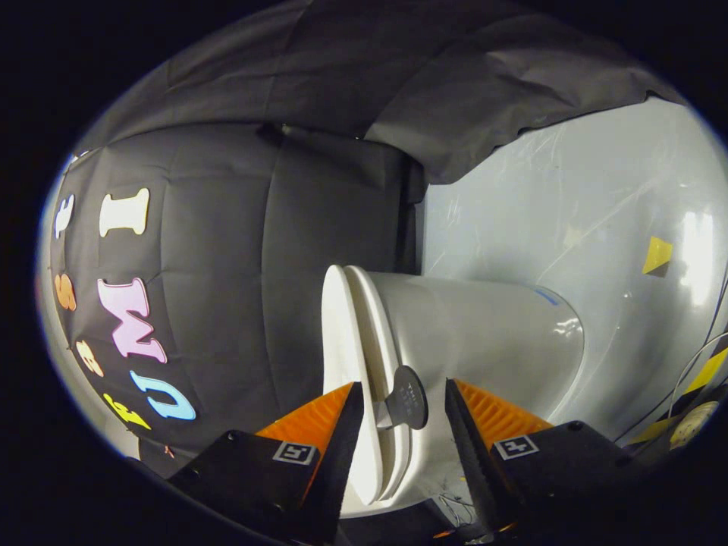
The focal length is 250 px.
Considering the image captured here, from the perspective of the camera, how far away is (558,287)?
297mm

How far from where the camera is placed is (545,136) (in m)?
0.291

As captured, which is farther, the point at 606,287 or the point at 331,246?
the point at 331,246

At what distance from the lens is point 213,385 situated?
0.729 meters

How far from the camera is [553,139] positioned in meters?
0.276

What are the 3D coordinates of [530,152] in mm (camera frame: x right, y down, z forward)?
(297, -270, 337)

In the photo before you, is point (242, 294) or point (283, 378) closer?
point (242, 294)

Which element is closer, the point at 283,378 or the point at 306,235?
the point at 306,235

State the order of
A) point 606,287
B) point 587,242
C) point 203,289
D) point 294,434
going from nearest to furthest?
point 294,434 < point 606,287 < point 587,242 < point 203,289

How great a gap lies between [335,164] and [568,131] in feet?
2.070

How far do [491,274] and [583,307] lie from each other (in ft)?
0.720

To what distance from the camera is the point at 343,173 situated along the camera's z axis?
27.78 inches

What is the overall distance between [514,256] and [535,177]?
0.586 ft

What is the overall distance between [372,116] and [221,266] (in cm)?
64.4

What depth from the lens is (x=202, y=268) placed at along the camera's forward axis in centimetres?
62.6

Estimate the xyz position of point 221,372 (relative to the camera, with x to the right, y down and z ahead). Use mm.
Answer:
(-531, 394, 724)

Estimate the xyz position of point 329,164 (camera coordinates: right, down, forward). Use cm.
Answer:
(-11.6, -37.5, 68.9)

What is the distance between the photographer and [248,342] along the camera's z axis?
2.351 feet

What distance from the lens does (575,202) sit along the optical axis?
0.859ft

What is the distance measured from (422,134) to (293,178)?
38.6cm

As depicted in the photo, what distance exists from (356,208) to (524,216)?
48.5 cm

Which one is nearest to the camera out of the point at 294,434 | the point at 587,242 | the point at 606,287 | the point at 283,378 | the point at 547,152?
the point at 294,434

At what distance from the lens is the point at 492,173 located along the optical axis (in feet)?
1.454
